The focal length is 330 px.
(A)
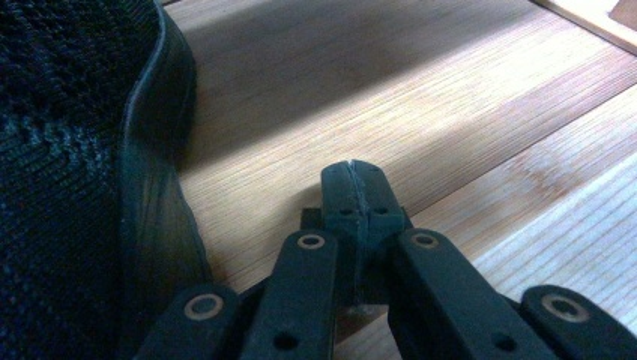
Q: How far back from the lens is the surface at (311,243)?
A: About 0.073 m from the camera.
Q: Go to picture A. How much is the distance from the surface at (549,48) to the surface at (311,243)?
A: roughly 0.154 m
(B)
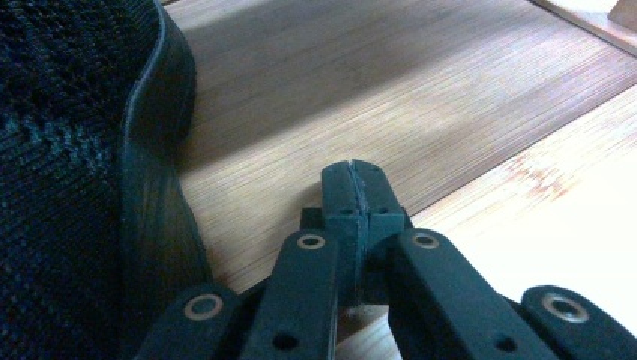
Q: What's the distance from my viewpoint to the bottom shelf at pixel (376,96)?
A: About 0.144 m from the camera.
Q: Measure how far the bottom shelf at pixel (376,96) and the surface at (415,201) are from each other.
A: 0.053 m
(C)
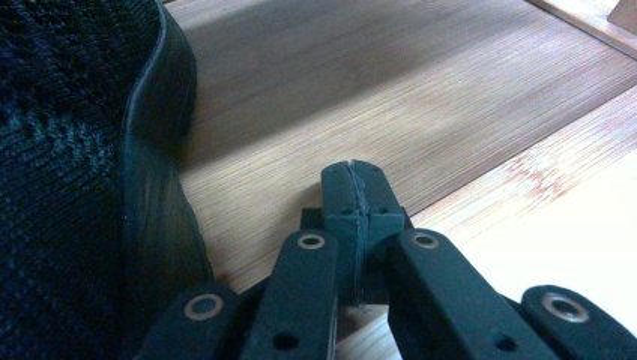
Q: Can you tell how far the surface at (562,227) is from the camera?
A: The depth is 0.109 m.
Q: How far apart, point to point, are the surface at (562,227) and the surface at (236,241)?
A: I get 0.110 m.
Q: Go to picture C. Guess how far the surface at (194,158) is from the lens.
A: 0.132 m from the camera.
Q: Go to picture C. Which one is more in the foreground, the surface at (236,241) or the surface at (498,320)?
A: Closer: the surface at (498,320)
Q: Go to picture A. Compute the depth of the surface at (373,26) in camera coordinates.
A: The depth is 0.170 m.
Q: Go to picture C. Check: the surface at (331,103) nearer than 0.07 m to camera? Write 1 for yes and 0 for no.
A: 0
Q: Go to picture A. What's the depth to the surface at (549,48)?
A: 0.151 m from the camera.
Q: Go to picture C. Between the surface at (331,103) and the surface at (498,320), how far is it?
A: Best guess: 0.111 m.
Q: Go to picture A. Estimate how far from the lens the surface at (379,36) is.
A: I'd say 0.166 m.
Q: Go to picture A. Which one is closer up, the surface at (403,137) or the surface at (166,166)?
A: The nearer one is the surface at (166,166).
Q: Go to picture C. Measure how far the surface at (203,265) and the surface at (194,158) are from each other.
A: Roughly 0.050 m.
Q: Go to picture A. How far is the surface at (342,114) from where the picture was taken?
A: The surface at (342,114) sits about 0.139 m away.
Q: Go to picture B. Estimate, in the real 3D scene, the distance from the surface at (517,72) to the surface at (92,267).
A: 0.171 m or so.
